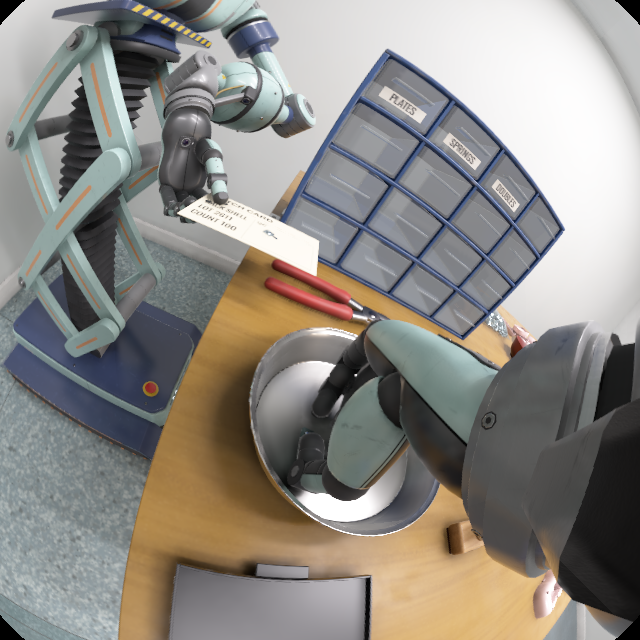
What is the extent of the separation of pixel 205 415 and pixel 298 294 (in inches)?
6.14

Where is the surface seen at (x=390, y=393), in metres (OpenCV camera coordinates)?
(0.024, 0.025, 0.084)

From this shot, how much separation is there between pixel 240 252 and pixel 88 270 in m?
1.039

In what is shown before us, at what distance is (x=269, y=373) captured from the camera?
0.169 m

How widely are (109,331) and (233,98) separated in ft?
1.582

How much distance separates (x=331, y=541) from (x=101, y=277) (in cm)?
67.9

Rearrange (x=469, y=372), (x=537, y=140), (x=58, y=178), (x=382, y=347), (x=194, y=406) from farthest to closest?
(x=537, y=140) > (x=58, y=178) > (x=194, y=406) > (x=382, y=347) > (x=469, y=372)

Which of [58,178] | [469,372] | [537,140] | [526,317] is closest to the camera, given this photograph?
[469,372]

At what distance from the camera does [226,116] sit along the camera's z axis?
292mm

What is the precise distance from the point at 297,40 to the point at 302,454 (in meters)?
1.379

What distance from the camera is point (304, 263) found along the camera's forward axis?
0.219m

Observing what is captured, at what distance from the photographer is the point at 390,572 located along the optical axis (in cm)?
11.6

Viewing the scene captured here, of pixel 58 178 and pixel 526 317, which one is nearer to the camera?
pixel 58 178

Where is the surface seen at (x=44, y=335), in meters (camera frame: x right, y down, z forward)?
(-0.833, 0.047, 0.477)

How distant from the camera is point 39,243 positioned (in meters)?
0.279

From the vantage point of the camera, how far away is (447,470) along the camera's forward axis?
0.178ft

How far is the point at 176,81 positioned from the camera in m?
0.200

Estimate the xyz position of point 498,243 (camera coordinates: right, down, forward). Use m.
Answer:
(0.278, -0.119, 0.331)

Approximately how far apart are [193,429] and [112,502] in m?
0.777

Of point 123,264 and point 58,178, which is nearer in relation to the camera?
point 58,178

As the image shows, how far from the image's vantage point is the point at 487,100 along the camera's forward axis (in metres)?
0.755

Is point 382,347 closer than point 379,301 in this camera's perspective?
Yes

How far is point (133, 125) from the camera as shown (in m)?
0.310
